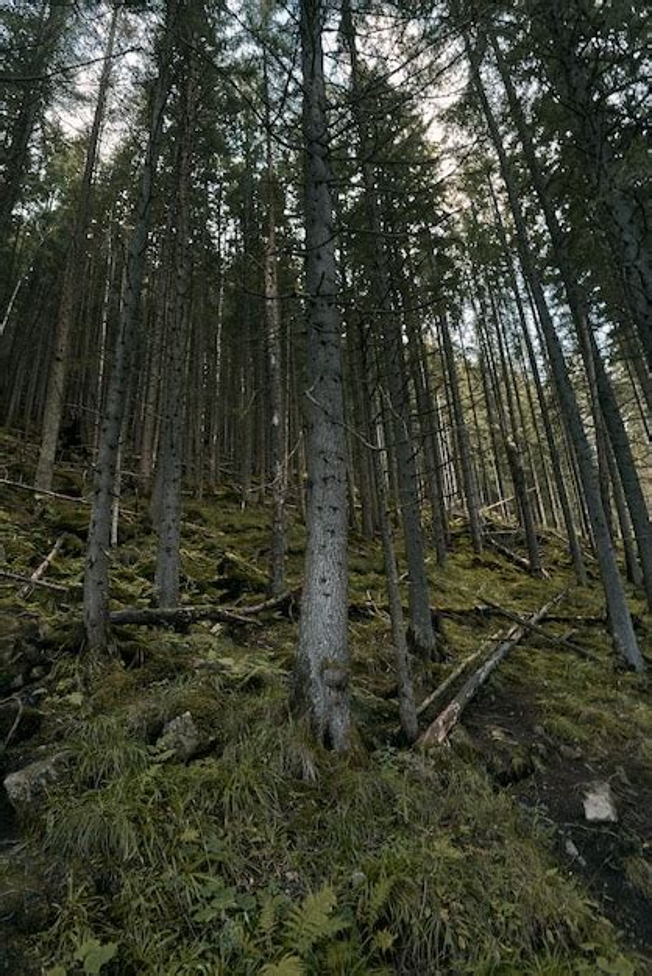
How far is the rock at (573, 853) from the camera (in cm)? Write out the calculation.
Edges: (565, 837), (584, 867)
Real size ≈ 27.6 cm
Apparent size = √((584 − 565)² + (867 − 837)²) = 36 px
Focal length ≈ 500 px
Depth = focal length × real size / apparent size = 500 × 27.6 / 36 = 383.3 cm
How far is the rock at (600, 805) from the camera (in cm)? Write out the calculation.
Edges: (600, 782), (600, 823)
Real size ≈ 35.5 cm
Apparent size = 823 − 782 = 41 px
Depth = focal length × real size / apparent size = 500 × 35.5 / 41 = 432.9 cm
